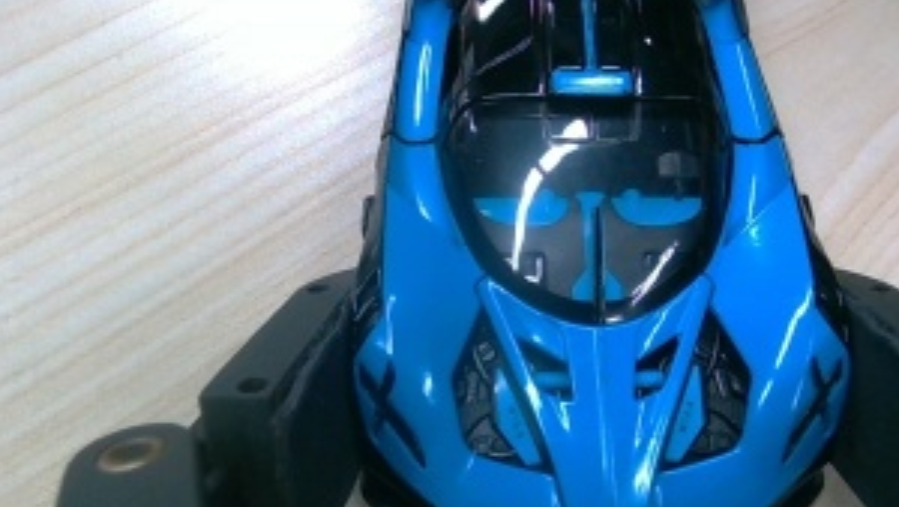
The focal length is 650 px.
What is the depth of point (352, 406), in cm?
7.9
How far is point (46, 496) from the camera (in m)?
0.10
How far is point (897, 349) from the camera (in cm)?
7.1
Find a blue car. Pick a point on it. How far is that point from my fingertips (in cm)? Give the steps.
Where the fingertips would meet: at (583, 313), depth ≈ 11.4 cm
Blue car: at (600, 328), depth ≈ 7.7 cm
Forward = object depth - fingertip depth = 7.7 - 11.4 = -3.7 cm
Right of the fingertips ≈ -0.1 cm
Down from the fingertips ≈ -0.1 cm
Straight-line distance = √(forward² + right² + down²) = √((-3.7)² + (-0.1)² + (-0.1)²) = 3.7 cm
